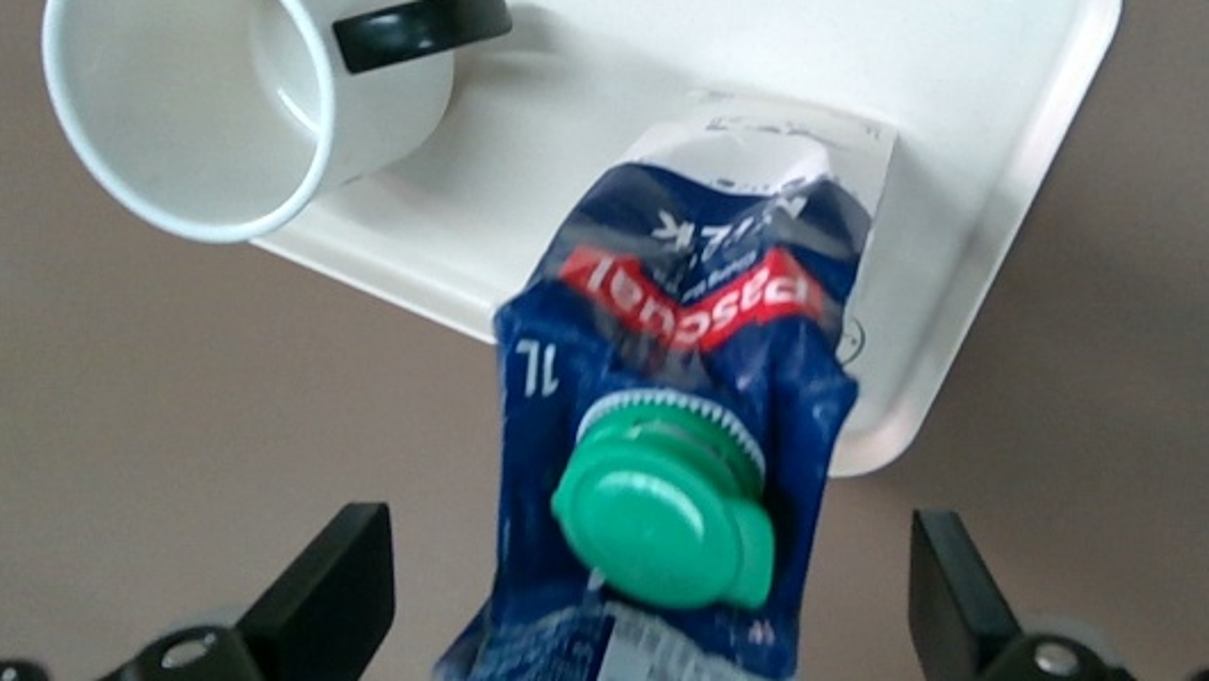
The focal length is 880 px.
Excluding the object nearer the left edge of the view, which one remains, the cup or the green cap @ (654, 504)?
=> the green cap
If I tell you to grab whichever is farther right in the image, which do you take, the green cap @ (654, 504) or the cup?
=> the green cap
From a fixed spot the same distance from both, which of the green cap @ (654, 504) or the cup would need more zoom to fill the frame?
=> the green cap
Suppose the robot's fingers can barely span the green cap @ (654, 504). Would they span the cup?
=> no
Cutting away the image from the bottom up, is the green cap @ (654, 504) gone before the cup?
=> yes
